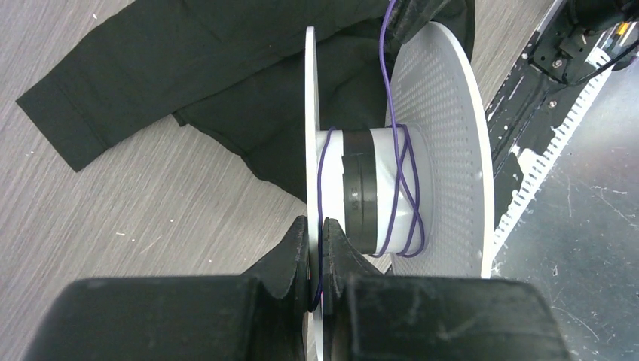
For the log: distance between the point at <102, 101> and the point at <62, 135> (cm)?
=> 6.5
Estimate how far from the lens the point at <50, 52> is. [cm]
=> 39.4
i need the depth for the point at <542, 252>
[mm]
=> 477
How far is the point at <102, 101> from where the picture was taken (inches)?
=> 15.6
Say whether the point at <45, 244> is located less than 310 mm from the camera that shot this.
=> No.
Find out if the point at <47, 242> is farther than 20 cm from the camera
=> Yes.
